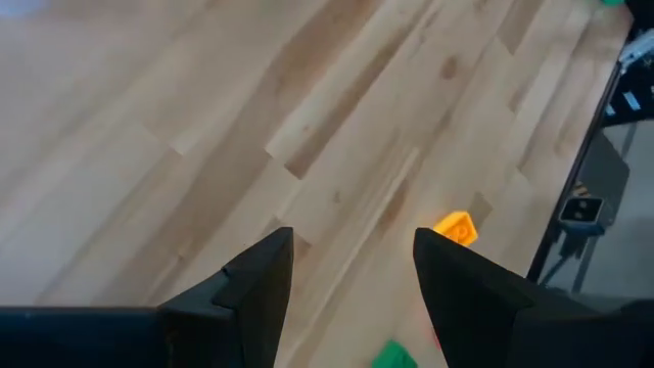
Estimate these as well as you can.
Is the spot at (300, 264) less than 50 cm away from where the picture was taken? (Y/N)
Y
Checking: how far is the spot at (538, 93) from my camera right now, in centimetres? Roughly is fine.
45
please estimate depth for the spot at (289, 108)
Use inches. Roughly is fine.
12
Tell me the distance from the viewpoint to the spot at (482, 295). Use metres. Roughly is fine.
0.07
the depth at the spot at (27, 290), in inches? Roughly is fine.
8
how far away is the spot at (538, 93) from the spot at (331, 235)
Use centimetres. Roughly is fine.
36
